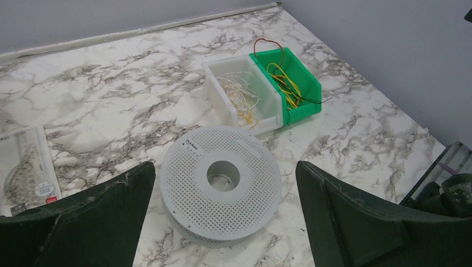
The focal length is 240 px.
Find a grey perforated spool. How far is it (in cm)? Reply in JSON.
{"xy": [217, 217], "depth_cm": 35.3}
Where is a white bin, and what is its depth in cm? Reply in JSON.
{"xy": [268, 108], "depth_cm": 52.9}
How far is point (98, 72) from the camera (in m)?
0.53
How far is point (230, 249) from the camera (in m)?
0.40
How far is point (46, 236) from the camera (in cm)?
6.3
